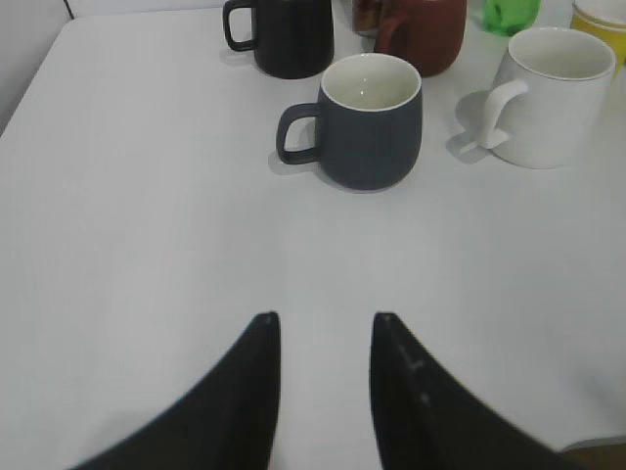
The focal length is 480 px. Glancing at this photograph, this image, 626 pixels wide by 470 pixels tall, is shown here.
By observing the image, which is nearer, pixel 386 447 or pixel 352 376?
pixel 386 447

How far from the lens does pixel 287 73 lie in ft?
1.69

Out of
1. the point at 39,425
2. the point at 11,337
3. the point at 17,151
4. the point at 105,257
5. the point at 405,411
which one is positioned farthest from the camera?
the point at 17,151

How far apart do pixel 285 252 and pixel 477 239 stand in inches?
5.74

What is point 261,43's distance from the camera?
0.51 meters

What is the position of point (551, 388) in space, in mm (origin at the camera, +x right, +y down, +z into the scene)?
(141, 100, 288)

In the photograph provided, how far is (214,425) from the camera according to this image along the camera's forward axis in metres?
0.07

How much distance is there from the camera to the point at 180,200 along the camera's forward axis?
1.321ft

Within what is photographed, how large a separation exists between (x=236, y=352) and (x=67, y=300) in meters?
0.29

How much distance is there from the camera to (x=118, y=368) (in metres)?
0.30

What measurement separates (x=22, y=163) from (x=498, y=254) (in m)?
0.42

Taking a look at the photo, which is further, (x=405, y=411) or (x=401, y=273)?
(x=401, y=273)

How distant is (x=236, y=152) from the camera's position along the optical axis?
1.449 ft

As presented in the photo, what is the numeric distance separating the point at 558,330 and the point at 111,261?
1.031 feet

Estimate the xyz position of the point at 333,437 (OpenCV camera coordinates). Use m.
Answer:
(0.011, 0.123, 0.273)

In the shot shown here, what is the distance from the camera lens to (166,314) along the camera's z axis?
33.0cm

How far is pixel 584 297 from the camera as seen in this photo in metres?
0.33

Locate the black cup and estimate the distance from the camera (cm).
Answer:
(371,119), 35.0 cm
